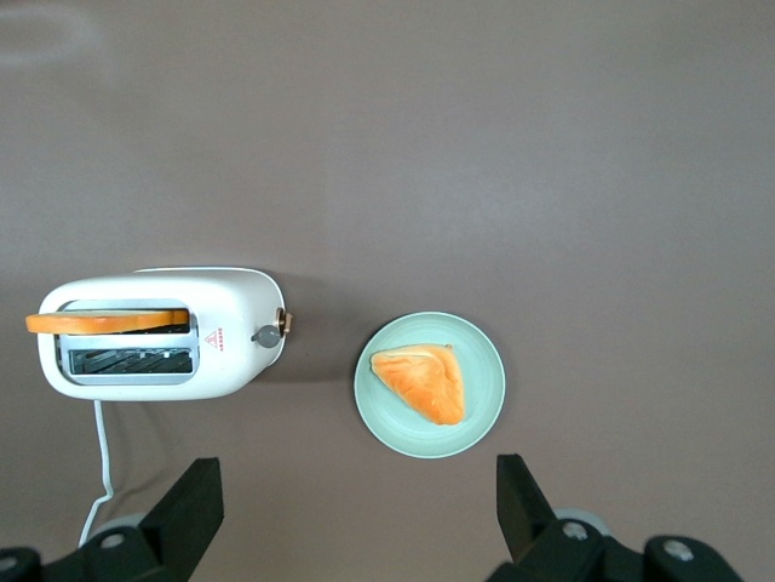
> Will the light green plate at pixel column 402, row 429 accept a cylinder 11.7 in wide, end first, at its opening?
Nope
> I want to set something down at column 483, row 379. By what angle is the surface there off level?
7°
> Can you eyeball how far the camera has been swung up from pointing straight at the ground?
5°
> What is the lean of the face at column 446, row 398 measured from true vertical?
64°
